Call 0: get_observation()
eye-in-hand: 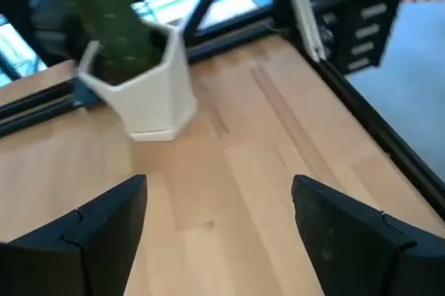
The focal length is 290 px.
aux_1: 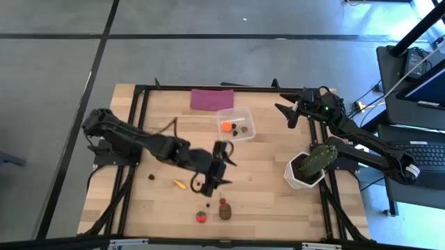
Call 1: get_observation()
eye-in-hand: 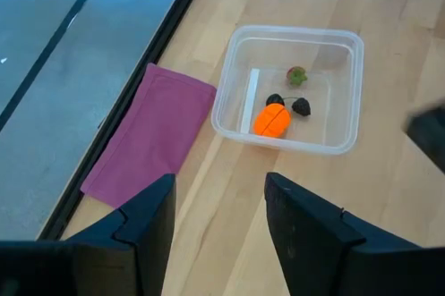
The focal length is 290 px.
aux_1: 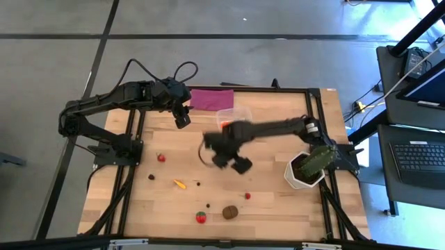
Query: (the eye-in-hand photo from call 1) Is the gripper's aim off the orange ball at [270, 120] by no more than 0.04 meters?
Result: nope
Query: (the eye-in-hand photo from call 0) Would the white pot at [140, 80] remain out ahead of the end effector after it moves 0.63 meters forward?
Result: nope
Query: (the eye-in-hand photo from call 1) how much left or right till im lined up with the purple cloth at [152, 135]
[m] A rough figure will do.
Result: 0.07 meters to the left
